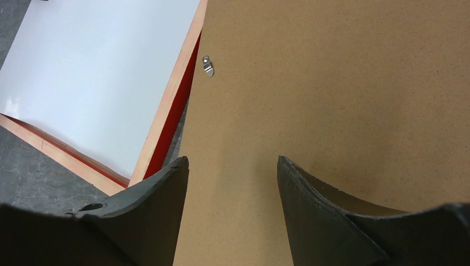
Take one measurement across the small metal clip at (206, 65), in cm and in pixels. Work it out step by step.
Real size ≈ 2.2 cm
Edges: (203, 56), (211, 76)
Apparent size = √((211 − 203)² + (76 − 56)²) = 22 px
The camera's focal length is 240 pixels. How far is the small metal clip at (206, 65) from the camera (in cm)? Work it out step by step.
Depth = focal length × real size ÷ apparent size = 240 × 2.2 ÷ 22 = 24.0 cm
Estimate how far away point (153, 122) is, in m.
0.242
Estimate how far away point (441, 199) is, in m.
0.143
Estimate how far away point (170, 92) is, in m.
0.240
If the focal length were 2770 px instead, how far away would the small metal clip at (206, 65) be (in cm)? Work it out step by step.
Depth = focal length × real size ÷ apparent size = 2770 × 2.2 ÷ 22 = 277.0 cm
